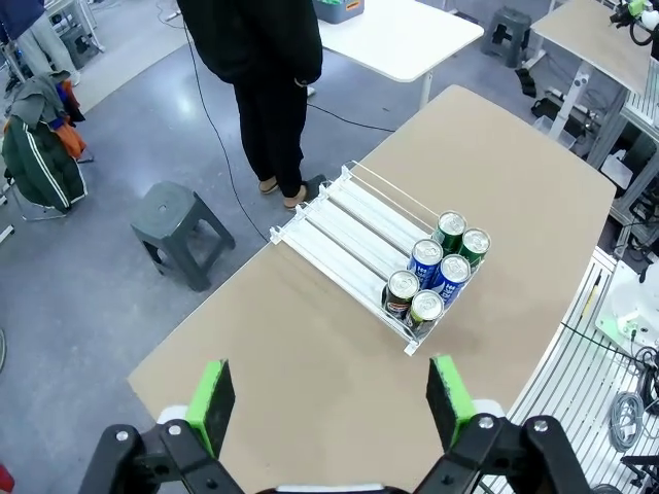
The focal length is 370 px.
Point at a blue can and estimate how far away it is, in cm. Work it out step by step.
Location: (426, 252)
Opposite edges: (417, 277), (432, 239)
Size in the image = √((432 − 417)² + (277 − 239)²) = 41 px
Real size ≈ 6.9 cm
Distance = focal length × real size ÷ size in the image = 370 × 6.9 ÷ 41 = 62.3 cm
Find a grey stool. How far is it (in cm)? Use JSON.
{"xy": [170, 210], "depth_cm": 142.9}
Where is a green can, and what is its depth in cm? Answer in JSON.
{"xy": [451, 223], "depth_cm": 62.7}
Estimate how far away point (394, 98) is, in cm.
233.3
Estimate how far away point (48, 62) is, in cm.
245.2
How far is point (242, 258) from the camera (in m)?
1.784
